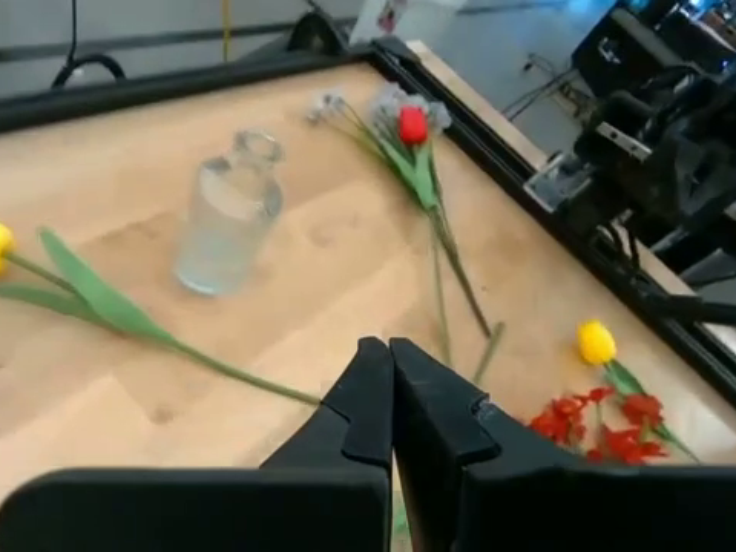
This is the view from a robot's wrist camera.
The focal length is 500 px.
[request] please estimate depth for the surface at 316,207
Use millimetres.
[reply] Roughly 483 mm.
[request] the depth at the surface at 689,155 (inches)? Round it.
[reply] About 17 in from the camera.
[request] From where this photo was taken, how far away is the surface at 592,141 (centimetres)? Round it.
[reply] Depth: 46 cm.
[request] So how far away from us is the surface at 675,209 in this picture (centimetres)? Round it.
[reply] It's 39 cm away.
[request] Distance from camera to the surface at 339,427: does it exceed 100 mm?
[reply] No
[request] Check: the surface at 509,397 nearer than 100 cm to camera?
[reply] Yes
